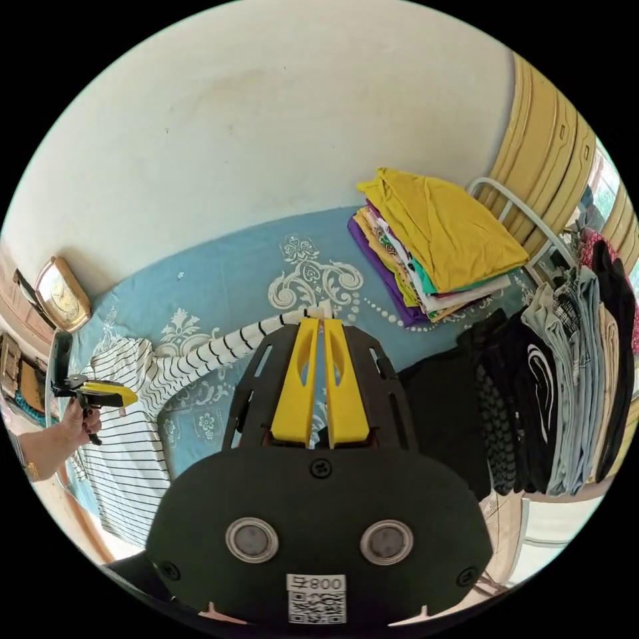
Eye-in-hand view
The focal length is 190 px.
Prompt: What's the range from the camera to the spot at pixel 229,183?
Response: 15.2 in

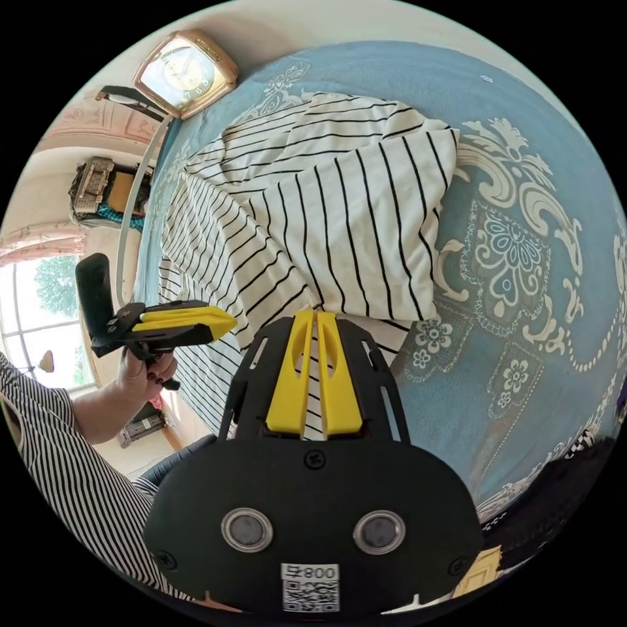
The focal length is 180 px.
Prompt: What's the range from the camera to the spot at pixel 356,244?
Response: 6.2 in

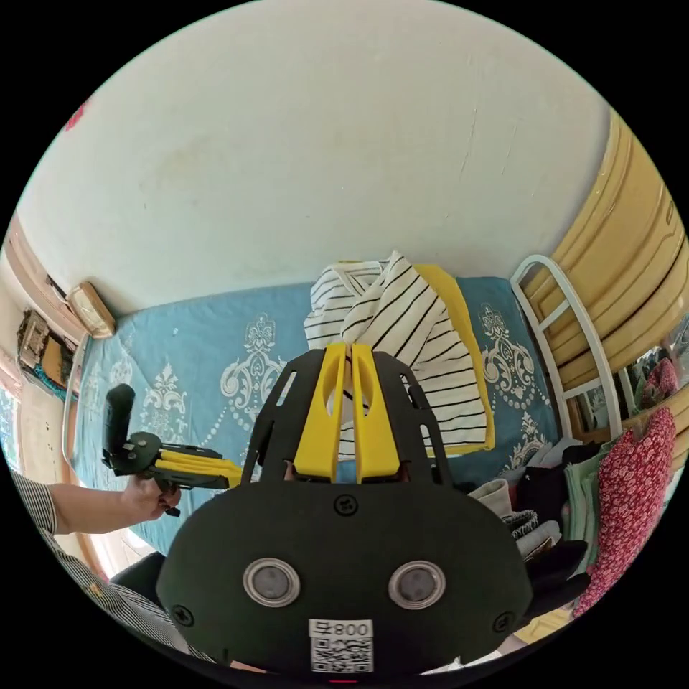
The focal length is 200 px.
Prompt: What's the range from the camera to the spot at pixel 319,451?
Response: 2.5 in

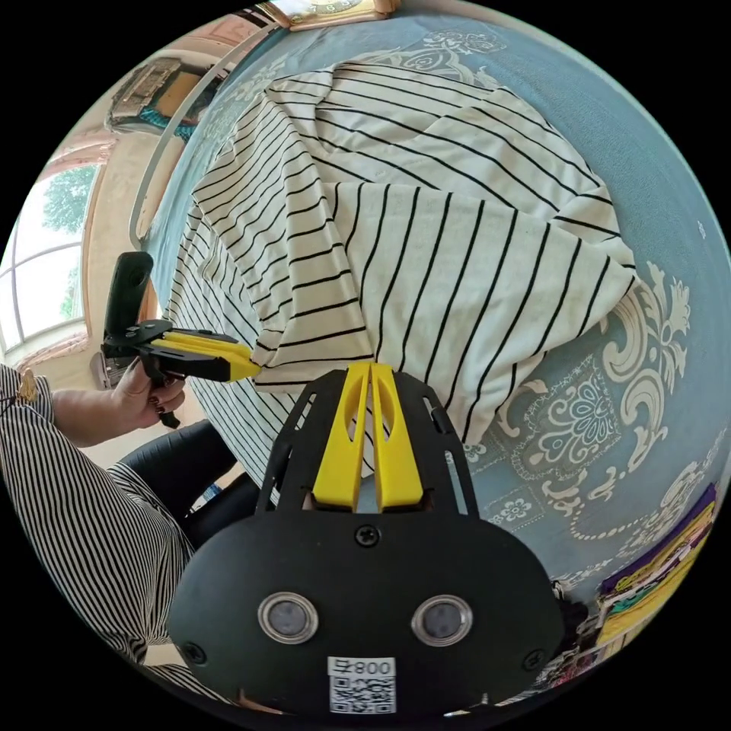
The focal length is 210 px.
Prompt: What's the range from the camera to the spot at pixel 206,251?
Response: 9.8 in

